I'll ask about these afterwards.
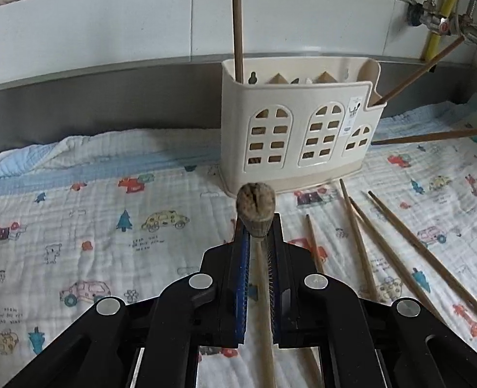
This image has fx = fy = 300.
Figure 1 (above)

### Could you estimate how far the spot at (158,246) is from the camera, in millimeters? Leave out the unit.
288

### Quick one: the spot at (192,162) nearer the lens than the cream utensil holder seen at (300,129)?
Nope.

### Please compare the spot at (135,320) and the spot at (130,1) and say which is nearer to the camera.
spot at (135,320)

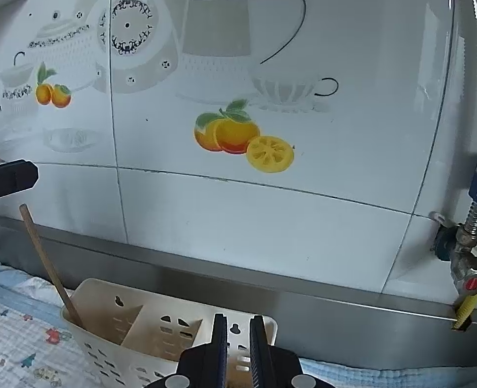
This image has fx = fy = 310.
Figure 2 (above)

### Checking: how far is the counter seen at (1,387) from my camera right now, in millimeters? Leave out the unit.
255

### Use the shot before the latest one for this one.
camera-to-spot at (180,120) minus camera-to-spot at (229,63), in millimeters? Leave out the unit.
120

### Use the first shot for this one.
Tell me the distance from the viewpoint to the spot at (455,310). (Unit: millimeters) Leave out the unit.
235

